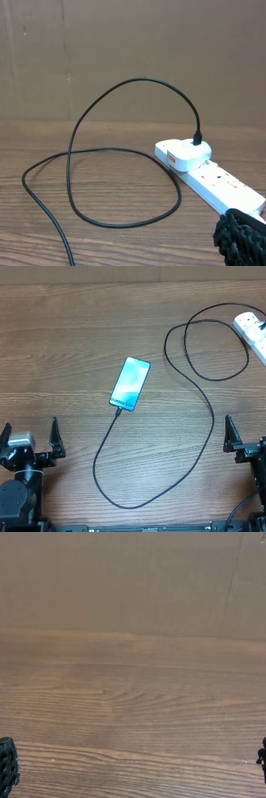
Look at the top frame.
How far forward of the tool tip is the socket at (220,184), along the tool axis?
Approximately 8.7 in
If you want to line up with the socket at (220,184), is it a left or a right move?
Right
